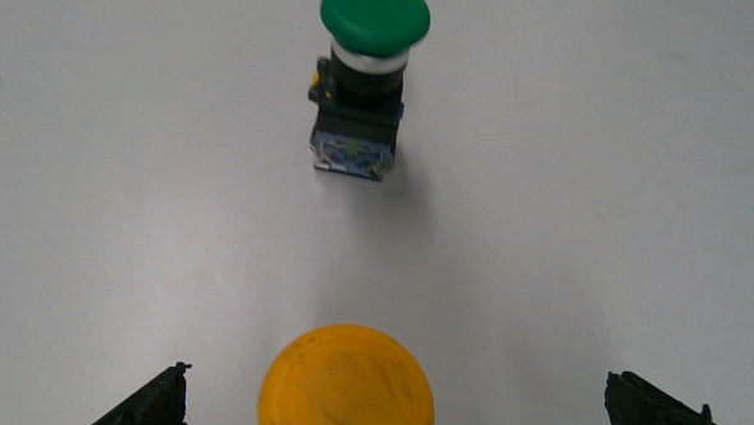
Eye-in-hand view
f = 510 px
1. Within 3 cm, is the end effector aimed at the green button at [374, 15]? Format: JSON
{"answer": false}
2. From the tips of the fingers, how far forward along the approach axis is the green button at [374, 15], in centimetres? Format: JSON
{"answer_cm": 11.5}
